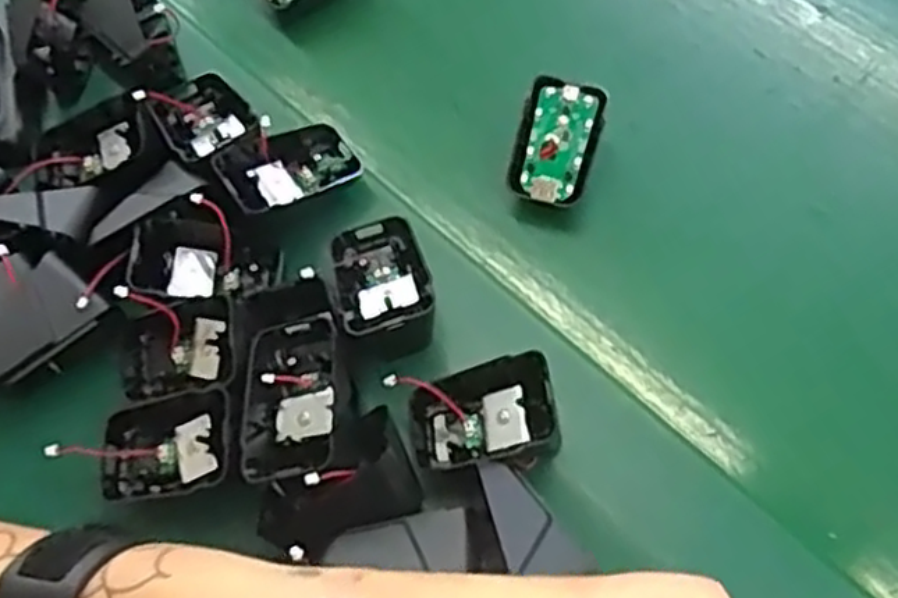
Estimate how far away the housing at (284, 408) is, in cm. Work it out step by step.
Edges: (300, 319), (283, 478)
Actual size: about 7.0 cm
Size in pixels = sqrt((300 - 283)^2 + (478 - 319)^2) = 160 px
Focal length: about 870 px
Distance from the camera = focal length * actual size / size in pixels = 870 * 7.0 / 160 = 38.1 cm
